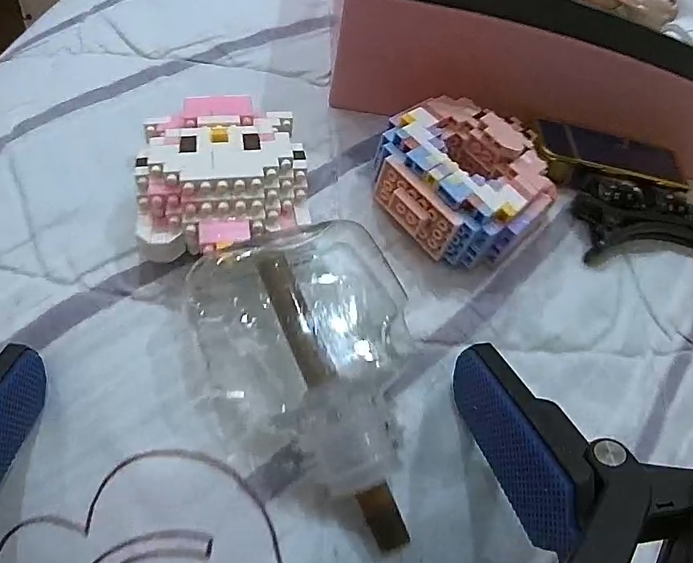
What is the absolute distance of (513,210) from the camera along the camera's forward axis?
127 millimetres

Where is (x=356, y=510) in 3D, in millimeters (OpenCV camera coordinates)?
(4, 51, 102)

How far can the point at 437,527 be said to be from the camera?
103 millimetres

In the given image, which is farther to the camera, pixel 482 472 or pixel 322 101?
pixel 322 101

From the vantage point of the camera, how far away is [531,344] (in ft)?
0.434

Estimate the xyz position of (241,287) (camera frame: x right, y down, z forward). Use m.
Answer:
(-0.025, 0.002, 0.118)

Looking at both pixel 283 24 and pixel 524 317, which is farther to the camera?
pixel 283 24

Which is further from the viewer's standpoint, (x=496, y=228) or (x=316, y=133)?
(x=316, y=133)

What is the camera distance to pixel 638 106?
0.159 metres

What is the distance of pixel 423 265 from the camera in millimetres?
138

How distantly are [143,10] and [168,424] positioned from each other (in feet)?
0.563

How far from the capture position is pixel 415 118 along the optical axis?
139 mm

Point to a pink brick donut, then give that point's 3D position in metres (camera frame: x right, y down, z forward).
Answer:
[460, 178], at (0.031, -0.026, 0.128)

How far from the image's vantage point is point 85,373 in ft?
0.337

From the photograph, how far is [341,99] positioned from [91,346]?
114mm

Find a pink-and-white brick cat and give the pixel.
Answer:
[221,176]

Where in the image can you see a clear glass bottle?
[297, 319]

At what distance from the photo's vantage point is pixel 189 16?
17.7 cm

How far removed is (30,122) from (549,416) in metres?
0.171

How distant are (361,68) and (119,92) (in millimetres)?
84
